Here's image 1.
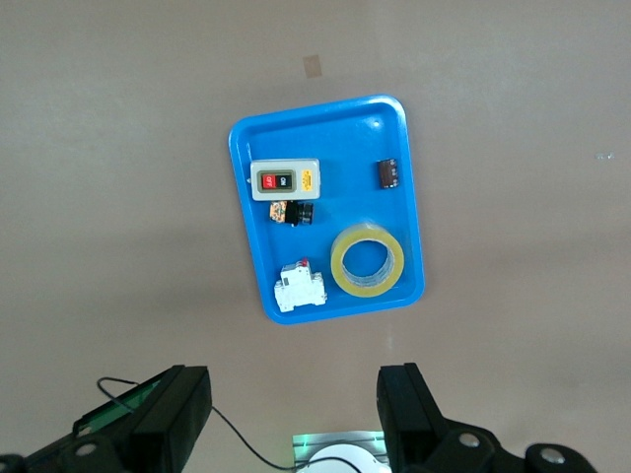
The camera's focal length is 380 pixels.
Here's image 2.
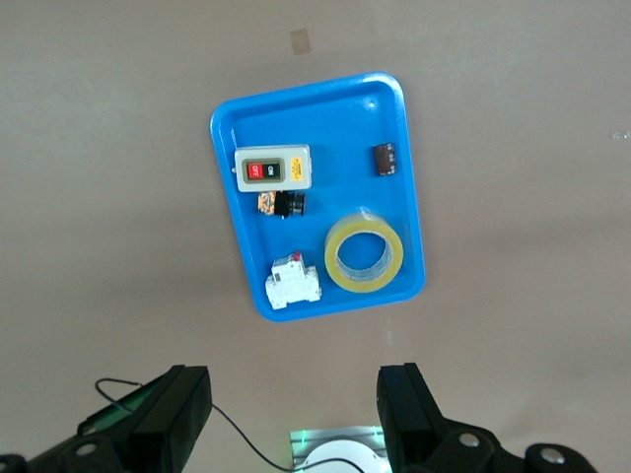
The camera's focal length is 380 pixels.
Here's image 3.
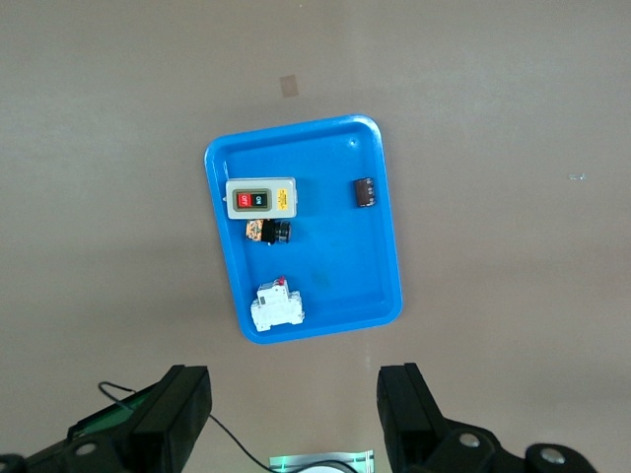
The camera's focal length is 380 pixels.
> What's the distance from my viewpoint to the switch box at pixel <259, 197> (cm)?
55.0
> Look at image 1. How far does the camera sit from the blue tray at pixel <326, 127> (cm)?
58.6
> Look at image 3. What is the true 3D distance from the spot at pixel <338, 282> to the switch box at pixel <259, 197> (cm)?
19.5
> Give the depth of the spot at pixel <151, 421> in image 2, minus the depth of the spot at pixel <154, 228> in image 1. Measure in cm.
-48.2
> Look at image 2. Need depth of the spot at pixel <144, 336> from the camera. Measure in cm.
63.6
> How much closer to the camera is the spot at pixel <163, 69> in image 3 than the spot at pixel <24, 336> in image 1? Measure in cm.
10.7
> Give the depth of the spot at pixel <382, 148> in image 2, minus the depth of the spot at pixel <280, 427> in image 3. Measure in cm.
-15.8
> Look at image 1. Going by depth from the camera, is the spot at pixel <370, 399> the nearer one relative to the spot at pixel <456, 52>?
No
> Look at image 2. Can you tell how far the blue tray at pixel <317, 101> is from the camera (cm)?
52.9
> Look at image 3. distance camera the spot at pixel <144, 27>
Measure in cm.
54.9
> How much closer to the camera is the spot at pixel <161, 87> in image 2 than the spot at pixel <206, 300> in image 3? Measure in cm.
11.1
